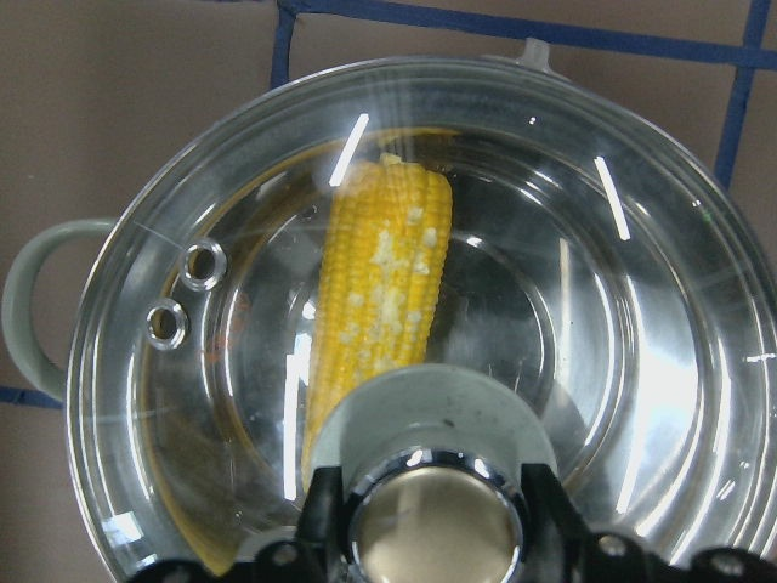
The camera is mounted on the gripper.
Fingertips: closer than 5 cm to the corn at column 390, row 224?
no
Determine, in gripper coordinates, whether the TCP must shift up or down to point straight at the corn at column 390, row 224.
Up.
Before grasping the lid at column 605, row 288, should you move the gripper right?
yes
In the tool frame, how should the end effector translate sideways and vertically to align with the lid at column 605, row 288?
Right: 3.2 in / up: 2.0 in.
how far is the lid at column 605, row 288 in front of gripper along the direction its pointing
Roughly 3.8 in.
